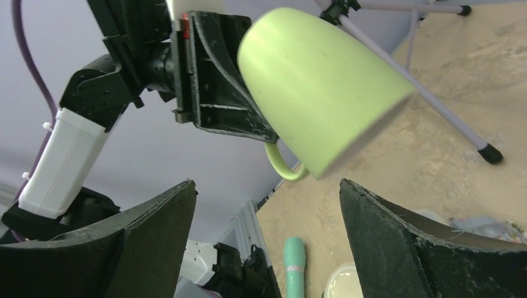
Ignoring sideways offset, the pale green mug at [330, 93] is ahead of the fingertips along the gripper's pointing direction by 38 mm.
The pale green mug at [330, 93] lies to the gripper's right.
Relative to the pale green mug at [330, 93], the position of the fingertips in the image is lower.
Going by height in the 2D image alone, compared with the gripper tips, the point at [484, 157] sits higher.
